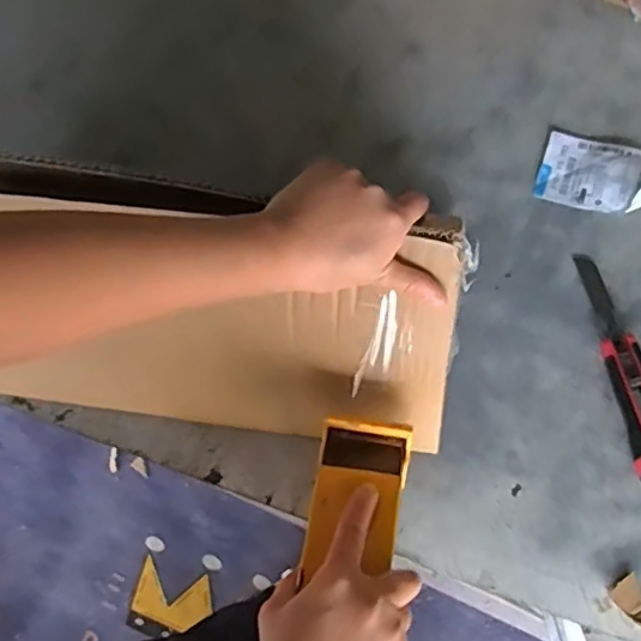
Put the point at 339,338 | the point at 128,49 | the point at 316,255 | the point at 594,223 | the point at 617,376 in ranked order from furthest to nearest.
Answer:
the point at 128,49, the point at 594,223, the point at 617,376, the point at 339,338, the point at 316,255

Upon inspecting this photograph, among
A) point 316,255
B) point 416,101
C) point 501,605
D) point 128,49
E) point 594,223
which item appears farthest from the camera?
point 501,605

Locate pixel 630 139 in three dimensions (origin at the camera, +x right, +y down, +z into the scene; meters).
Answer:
(0.305, -0.177, 0.639)

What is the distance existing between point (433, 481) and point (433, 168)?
12.23 inches

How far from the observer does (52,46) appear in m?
0.82

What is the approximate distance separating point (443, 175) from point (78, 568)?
3.399 feet

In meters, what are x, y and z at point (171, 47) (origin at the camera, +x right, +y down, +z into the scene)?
(-0.162, -0.302, 0.793)

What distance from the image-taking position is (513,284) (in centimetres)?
59.6

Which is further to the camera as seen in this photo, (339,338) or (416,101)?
(416,101)

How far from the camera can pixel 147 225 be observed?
0.36m

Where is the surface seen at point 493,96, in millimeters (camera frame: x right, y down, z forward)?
(178, -228, 686)

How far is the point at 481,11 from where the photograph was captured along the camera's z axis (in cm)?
73.9

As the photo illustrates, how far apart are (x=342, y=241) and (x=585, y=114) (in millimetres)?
391

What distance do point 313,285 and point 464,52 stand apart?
428 mm

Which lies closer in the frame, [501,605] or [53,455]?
[501,605]

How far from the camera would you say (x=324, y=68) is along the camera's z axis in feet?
2.42

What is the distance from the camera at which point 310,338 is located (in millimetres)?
490

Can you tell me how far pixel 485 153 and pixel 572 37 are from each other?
17.8 centimetres

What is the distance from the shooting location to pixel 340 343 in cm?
48.0

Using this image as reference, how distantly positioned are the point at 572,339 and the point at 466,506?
0.17 metres

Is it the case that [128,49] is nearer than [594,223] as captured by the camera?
No

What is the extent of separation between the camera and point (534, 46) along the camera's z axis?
70.7 cm

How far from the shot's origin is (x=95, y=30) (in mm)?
819
